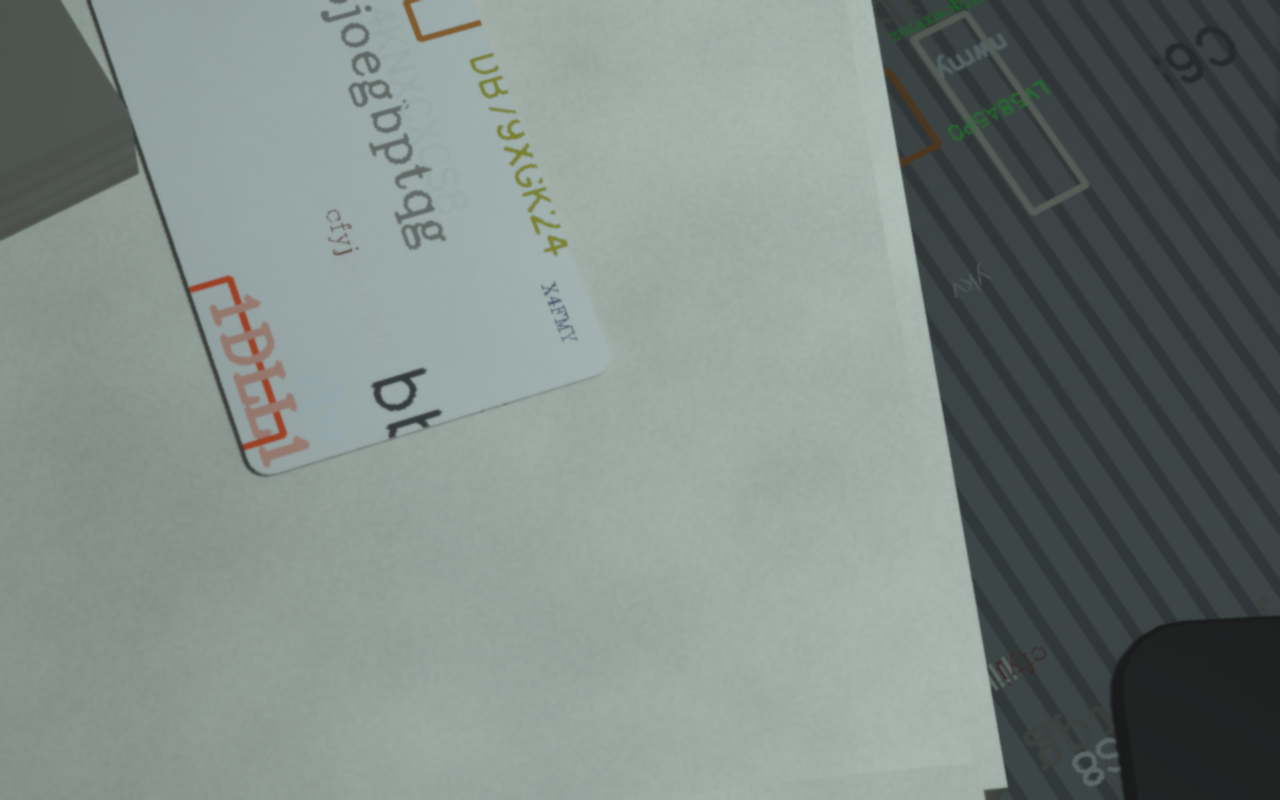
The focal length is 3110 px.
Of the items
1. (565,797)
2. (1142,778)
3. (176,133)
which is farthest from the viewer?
(1142,778)

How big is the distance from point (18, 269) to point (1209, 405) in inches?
26.33

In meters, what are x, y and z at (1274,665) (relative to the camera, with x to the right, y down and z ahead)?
(0.205, 0.086, 1.007)

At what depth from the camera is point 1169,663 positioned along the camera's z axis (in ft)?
3.29

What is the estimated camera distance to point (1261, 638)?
39.76 inches

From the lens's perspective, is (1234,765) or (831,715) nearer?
(831,715)

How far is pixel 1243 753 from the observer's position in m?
0.99

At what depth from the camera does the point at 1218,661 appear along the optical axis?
1.01m

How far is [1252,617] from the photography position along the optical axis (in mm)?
1014

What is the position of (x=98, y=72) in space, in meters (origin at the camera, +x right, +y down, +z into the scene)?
(-0.076, -0.046, 0.438)

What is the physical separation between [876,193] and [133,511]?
11.9 cm

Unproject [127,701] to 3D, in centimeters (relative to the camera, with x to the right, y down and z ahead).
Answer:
(-7.0, 4.1, 42.2)

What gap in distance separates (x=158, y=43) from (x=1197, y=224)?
0.67 meters

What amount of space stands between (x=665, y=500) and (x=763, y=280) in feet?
0.12

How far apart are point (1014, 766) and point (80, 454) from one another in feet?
1.99

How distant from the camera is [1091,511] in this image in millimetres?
1033

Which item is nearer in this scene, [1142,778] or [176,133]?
[176,133]

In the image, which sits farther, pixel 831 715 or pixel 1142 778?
pixel 1142 778

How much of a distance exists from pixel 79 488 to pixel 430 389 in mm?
51

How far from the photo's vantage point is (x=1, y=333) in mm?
441

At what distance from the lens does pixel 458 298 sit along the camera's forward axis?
0.45m

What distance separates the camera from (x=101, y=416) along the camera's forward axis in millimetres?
438

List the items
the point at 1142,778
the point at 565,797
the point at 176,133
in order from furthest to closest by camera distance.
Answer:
1. the point at 1142,778
2. the point at 176,133
3. the point at 565,797
